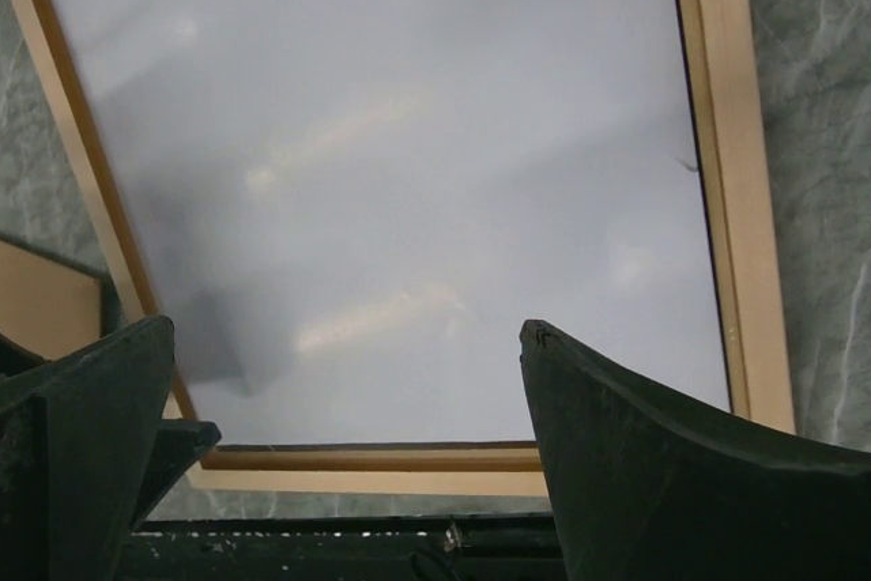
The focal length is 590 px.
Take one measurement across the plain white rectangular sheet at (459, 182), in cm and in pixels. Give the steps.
Actual size ≈ 30.8 cm
Edges: (118, 187), (698, 179)
Size in pixels = √((698 − 118)² + (187 − 179)²) = 580 px
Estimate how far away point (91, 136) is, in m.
0.35
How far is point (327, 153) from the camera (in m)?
0.30
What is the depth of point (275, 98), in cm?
30.2
